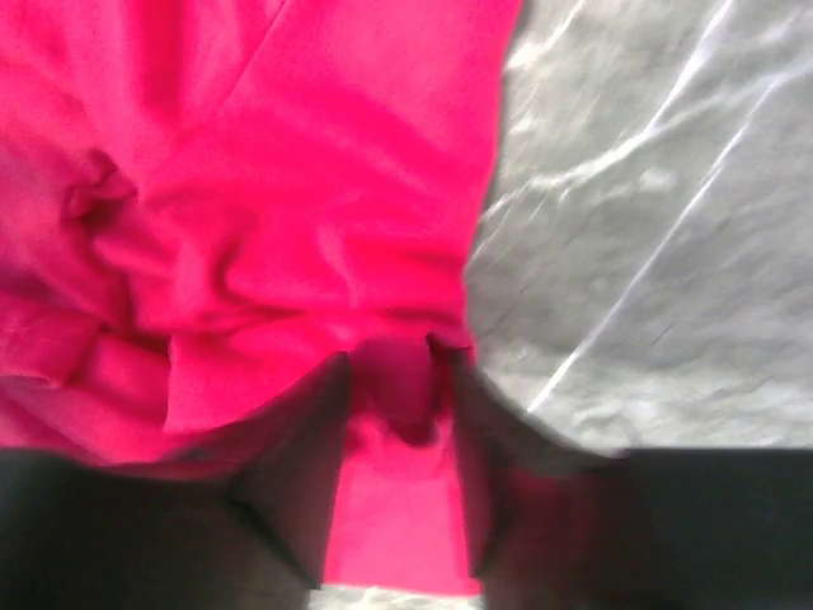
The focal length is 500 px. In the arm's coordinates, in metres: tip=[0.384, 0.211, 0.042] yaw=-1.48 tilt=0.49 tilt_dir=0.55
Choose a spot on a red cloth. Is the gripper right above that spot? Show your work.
Red cloth: at (244, 181)
Spot straight below the gripper: (398, 364)
Error right in the image ~ -0.046 m
Error up in the image ~ 0.051 m
Image right, in the arm's axes = (cos(yaw), sin(yaw)) = (cos(-1.48), sin(-1.48)) = (0.091, -0.996)
Image up, in the arm's axes = (-sin(yaw), cos(yaw)) = (0.996, 0.091)
Move = error right * image right + error up * image up = -0.046 * (0.091, -0.996) + 0.051 * (0.996, 0.091) = (0.047, 0.050) m
New position = tip + move = (0.384, 0.211) + (0.047, 0.050) = (0.431, 0.261) m
Length of the move = sqrt(0.047**2 + 0.050**2) = 0.069 m
Lined up (within 0.02 m)? 0.069 >= 0.02, so no
